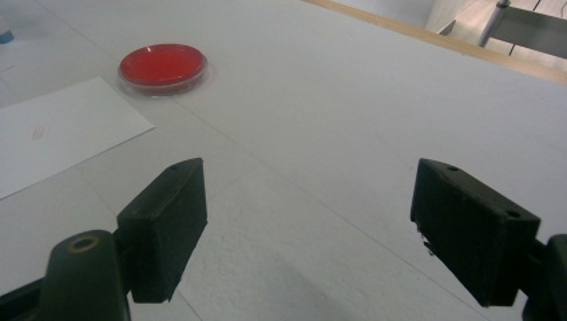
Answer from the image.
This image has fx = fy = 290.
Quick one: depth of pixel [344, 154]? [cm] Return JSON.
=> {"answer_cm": 21.5}
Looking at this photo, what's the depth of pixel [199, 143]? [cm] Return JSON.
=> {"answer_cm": 21.6}
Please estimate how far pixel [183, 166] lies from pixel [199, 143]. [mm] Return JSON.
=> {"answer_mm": 133}
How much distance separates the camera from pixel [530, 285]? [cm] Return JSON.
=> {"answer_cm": 6.3}
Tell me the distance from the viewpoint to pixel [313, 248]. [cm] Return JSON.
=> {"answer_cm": 16.2}
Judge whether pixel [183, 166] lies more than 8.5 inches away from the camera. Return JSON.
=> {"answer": false}
